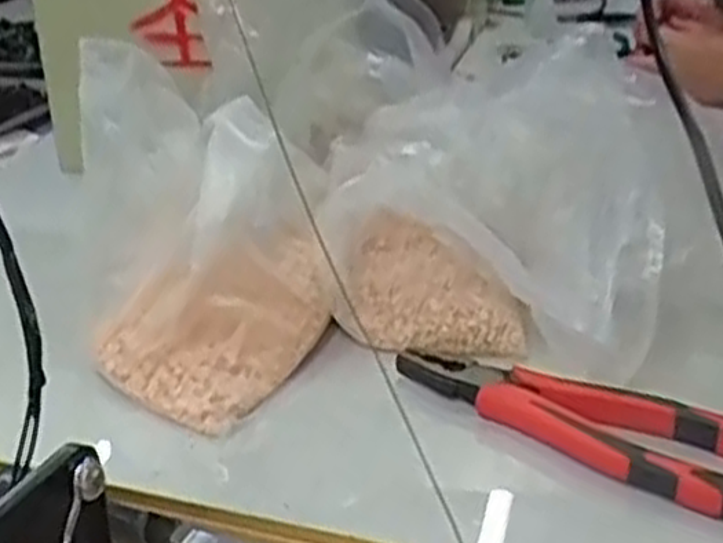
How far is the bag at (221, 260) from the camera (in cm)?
60.3
